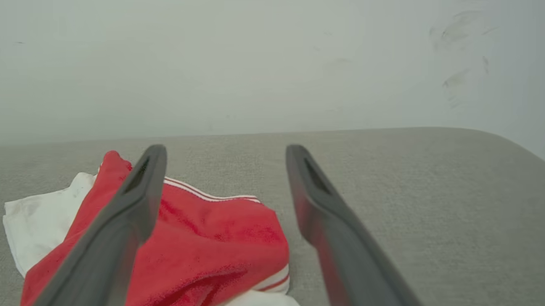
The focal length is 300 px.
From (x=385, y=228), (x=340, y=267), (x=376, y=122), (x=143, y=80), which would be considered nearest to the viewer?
(x=340, y=267)

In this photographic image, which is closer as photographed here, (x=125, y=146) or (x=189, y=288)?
(x=189, y=288)

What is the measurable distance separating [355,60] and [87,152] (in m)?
0.499

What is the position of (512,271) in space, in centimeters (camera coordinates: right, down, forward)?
(18.3, 9.1, 25.8)

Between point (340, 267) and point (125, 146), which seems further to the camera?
point (125, 146)

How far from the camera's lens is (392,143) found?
43.6cm

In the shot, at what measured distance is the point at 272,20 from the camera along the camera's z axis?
1.793ft

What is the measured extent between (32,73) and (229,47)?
43.8 centimetres

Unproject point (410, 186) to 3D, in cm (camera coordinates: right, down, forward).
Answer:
(14.4, 3.5, 34.7)

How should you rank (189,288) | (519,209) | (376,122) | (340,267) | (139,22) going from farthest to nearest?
(376,122), (139,22), (519,209), (189,288), (340,267)

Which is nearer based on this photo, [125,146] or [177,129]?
[125,146]

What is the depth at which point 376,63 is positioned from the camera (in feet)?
1.945

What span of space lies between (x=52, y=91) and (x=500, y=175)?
78.2 centimetres

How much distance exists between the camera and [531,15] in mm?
561

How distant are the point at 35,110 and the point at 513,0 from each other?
0.969 metres

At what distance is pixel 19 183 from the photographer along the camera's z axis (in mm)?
346

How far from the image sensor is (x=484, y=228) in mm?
296

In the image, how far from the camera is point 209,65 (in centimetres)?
57.9

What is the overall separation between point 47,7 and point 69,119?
9.41 inches

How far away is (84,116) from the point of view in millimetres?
618

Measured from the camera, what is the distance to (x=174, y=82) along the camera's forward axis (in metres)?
0.593

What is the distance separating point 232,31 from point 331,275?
0.549 metres

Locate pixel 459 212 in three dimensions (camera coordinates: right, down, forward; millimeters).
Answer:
(174, 55, 313)
